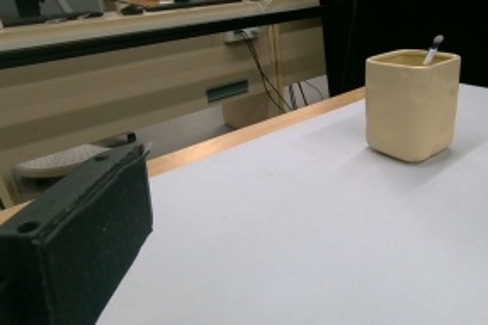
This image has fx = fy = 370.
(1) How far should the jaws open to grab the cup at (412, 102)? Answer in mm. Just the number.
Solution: 97
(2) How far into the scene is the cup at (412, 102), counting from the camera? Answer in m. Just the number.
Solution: 0.375
